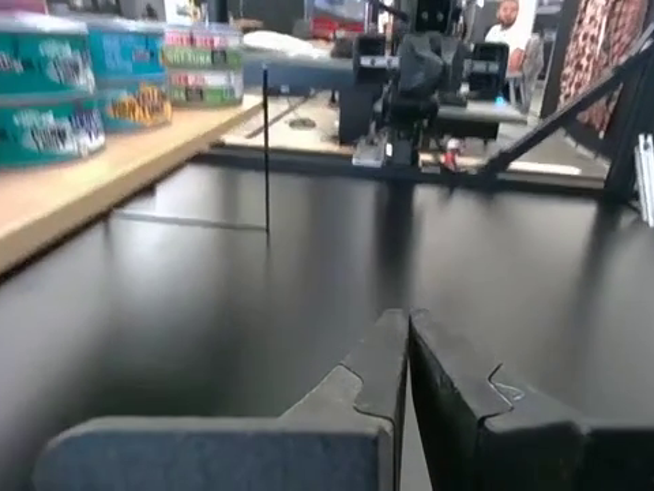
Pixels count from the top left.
- measured depth of point <395, 373> (cm): 7.0
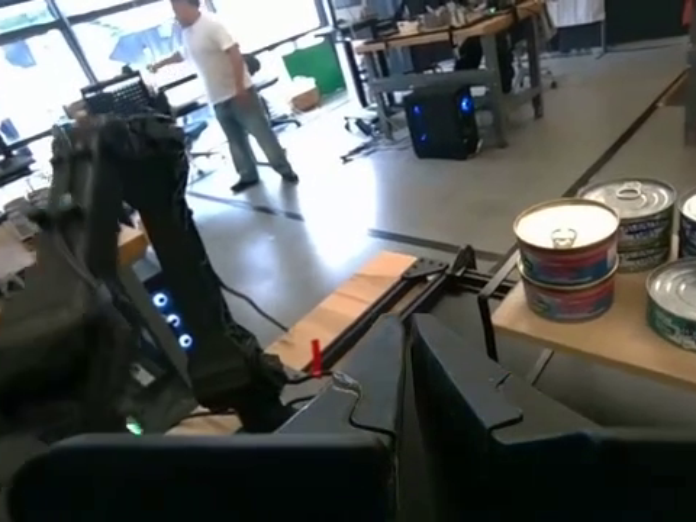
- measured depth of point <151, 383> (cm): 172.8
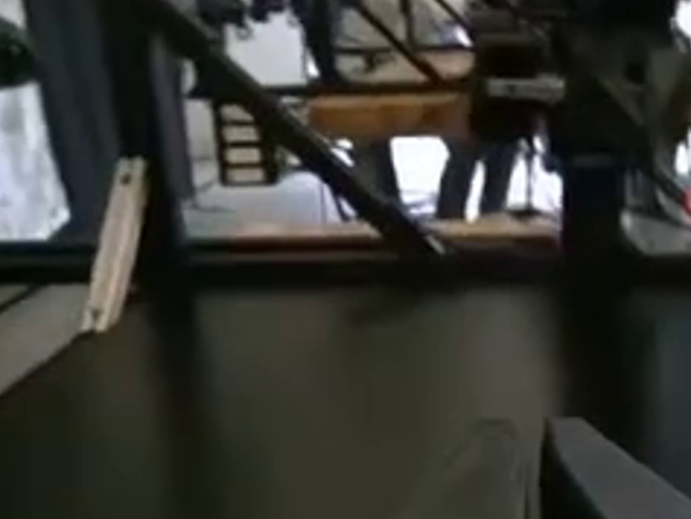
- measured depth of point <581, 211> (cm): 75.8
